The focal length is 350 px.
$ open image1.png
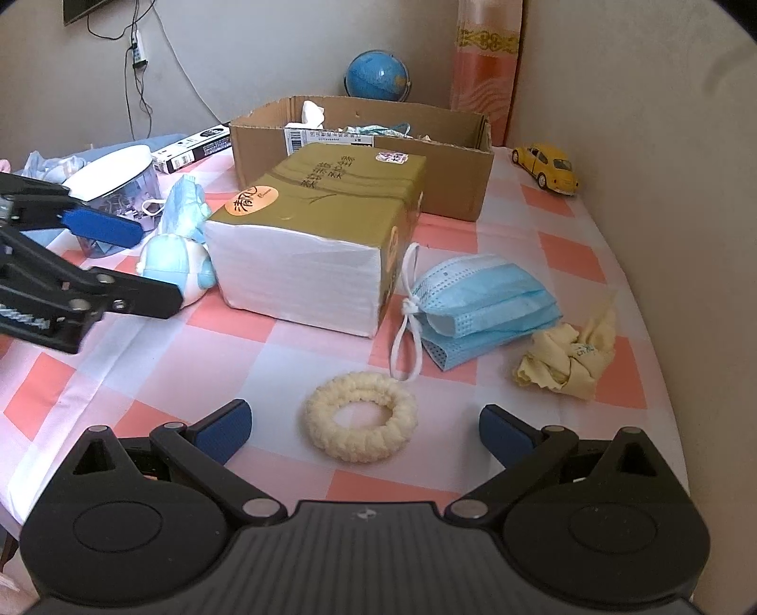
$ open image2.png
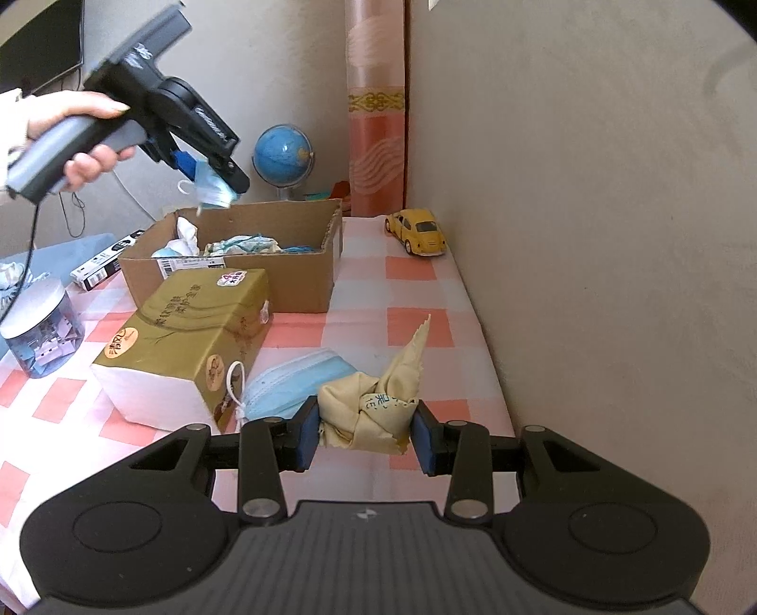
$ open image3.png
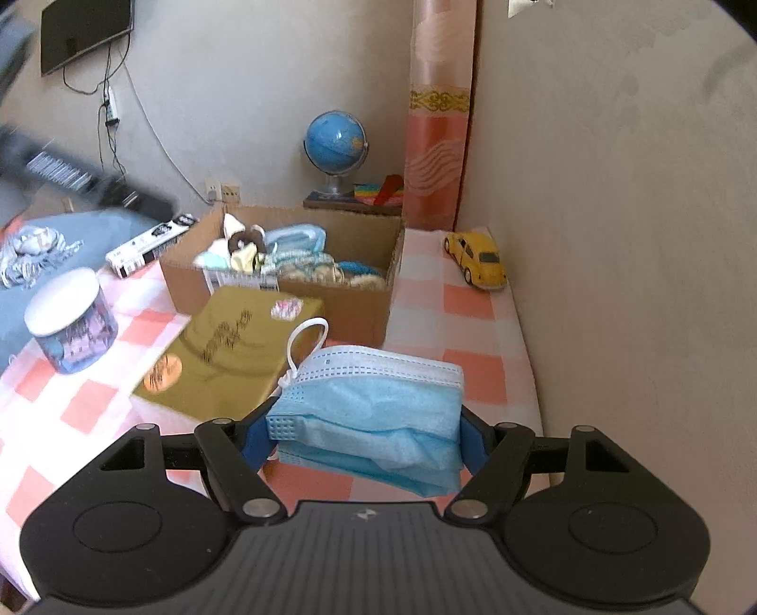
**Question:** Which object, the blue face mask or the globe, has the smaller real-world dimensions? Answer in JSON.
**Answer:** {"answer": "blue face mask"}

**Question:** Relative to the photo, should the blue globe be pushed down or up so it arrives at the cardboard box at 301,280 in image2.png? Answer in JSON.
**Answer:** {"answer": "down"}

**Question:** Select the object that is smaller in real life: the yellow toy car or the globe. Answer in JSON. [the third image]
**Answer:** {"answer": "yellow toy car"}

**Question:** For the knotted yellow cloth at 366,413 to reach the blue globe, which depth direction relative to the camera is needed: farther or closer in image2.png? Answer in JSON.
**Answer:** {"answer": "farther"}

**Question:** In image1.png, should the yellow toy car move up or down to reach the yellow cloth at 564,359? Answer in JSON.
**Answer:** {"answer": "down"}

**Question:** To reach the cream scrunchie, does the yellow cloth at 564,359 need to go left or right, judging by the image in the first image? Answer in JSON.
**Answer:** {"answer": "left"}

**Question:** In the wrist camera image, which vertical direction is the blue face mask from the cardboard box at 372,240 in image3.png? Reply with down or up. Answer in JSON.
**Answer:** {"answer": "down"}

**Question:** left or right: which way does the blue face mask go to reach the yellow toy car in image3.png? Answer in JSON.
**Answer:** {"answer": "right"}

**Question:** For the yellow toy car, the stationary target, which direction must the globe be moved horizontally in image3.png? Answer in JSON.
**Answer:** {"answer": "right"}

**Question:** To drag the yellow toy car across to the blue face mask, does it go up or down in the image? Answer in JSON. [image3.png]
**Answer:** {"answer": "down"}

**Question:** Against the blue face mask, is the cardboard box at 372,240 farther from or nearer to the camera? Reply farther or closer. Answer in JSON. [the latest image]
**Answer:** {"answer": "farther"}

